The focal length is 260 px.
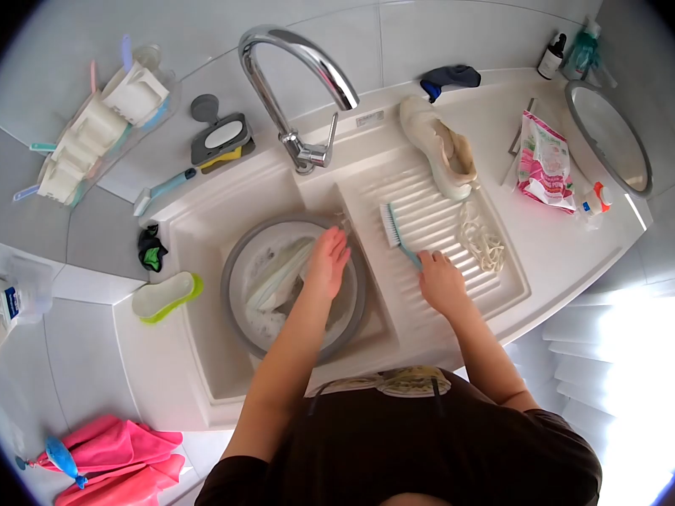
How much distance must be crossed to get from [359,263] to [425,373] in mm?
335

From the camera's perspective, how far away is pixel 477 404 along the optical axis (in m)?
0.21

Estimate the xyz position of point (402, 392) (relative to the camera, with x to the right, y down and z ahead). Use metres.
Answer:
(0.068, 0.150, 0.242)

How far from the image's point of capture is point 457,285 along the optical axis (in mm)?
389

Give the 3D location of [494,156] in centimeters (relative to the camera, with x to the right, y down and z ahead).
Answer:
(36.5, -22.7, 49.5)

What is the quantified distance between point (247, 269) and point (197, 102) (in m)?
0.46

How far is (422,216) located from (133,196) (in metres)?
0.73

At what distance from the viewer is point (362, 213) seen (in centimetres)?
53.5

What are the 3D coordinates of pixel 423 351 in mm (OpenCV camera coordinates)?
(162, 186, 446)

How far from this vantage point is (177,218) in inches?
24.05

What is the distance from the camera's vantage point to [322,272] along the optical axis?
432 millimetres

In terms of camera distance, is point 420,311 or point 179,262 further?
point 179,262

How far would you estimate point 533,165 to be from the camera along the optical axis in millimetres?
414

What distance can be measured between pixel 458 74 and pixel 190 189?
0.74 m

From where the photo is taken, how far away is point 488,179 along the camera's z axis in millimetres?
490

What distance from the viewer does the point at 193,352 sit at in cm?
52.0

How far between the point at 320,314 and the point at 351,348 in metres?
0.21

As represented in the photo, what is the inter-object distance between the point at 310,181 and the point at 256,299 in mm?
337

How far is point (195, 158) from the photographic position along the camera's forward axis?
440 mm
